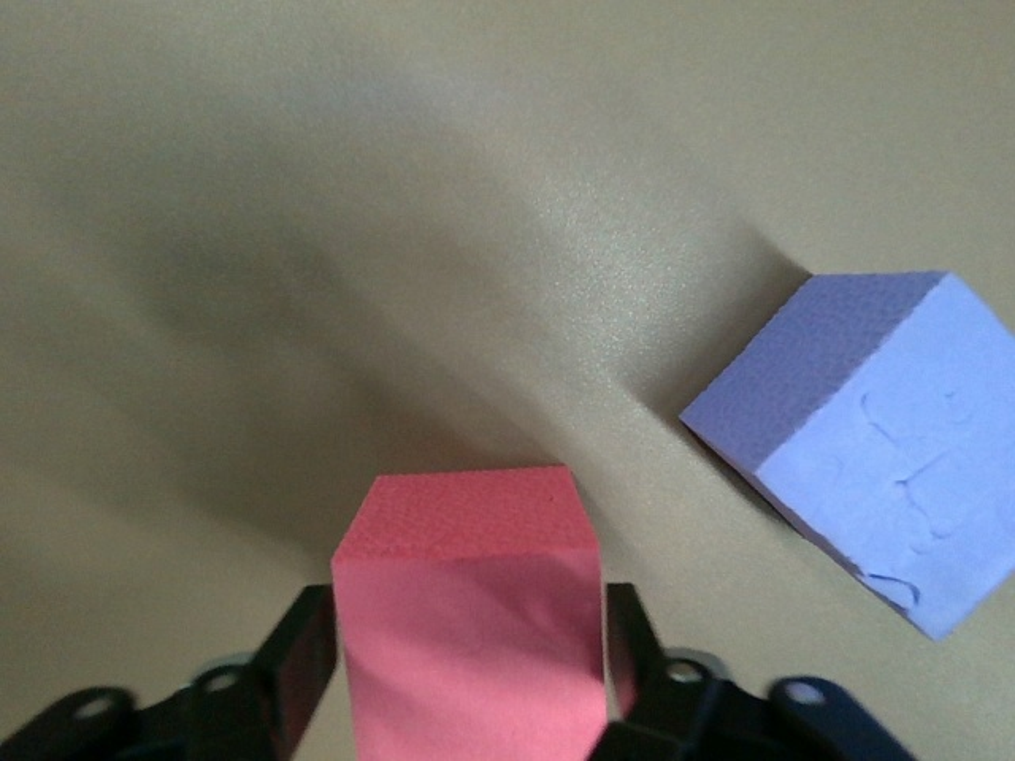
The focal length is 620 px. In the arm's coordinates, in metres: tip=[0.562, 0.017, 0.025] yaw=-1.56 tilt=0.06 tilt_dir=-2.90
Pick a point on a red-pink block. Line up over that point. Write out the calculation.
Red-pink block: pixel (467, 574)
Where the gripper would land: (470, 606)
Error right in the picture ~ 0.001 m
Error up in the picture ~ 0.022 m
Picture right, in the arm's axes = (cos(yaw), sin(yaw)) = (cos(-1.56), sin(-1.56)) = (0.011, -1.000)
Picture up, in the arm's axes = (-sin(yaw), cos(yaw)) = (1.000, 0.011)
Move = error right * picture right + error up * picture up = 0.001 * (0.011, -1.000) + 0.022 * (1.000, 0.011) = (0.022, -0.001) m
Target = tip + move = (0.562, 0.017) + (0.022, -0.001) = (0.584, 0.016) m
Length of the move = sqrt(0.022**2 + (-0.001)**2) = 0.022 m
Already lined up (within 0.02 m)? 0.022 >= 0.02, so no
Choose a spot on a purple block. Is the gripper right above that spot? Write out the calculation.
Purple block: pixel (865, 411)
Where the gripper would land: (470, 606)
Error right in the picture ~ 0.087 m
Error up in the picture ~ 0.057 m
Picture right, in the arm's axes = (cos(yaw), sin(yaw)) = (cos(-1.56), sin(-1.56)) = (0.011, -1.000)
Picture up, in the arm's axes = (-sin(yaw), cos(yaw)) = (1.000, 0.011)
Move = error right * picture right + error up * picture up = 0.087 * (0.011, -1.000) + 0.057 * (1.000, 0.011) = (0.058, -0.086) m
Target = tip + move = (0.562, 0.017) + (0.058, -0.086) = (0.620, -0.069) m
Length of the move = sqrt(0.058**2 + (-0.086)**2) = 0.104 m
Lined up (within 0.02 m)? 0.104 >= 0.02, so no
